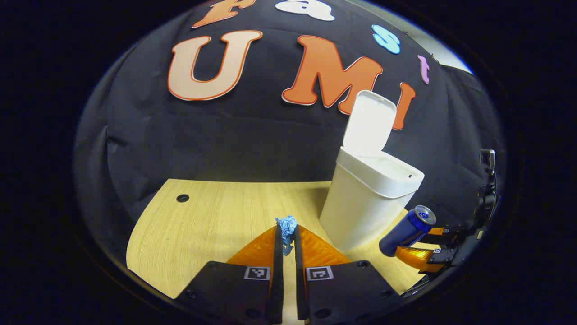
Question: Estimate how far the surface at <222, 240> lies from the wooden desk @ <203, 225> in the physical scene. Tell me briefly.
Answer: It's about 3.5in.

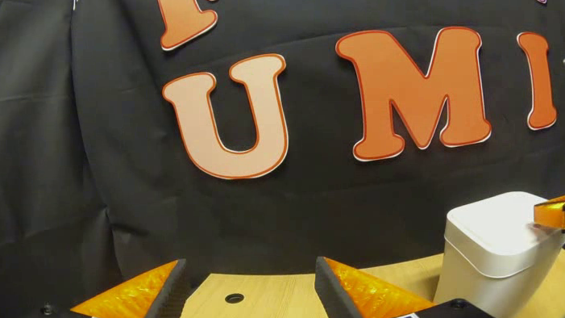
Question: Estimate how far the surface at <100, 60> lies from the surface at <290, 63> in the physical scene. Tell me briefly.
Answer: It's about 22.5in.

